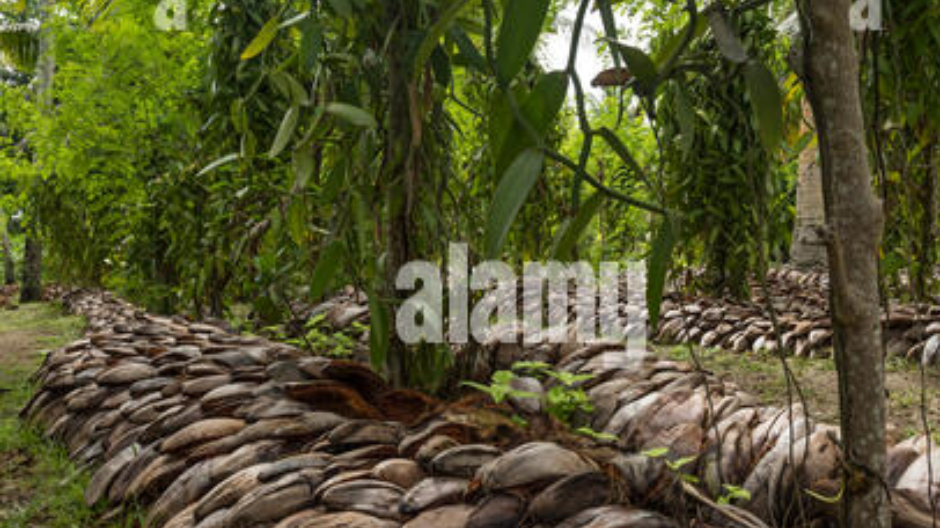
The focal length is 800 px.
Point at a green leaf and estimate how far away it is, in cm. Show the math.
Pixel: (658, 267)
Edges: (651, 327), (667, 216)
Apparent span = √((667 - 651)² + (327 - 216)²) = 112 px
Physical span ≈ 15.0 cm
Depth = focal length · physical span / apparent span = 800 · 15.0 / 112 = 107.1 cm
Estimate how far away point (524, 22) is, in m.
0.955
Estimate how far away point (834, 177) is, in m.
1.237
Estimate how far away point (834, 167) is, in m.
1.233
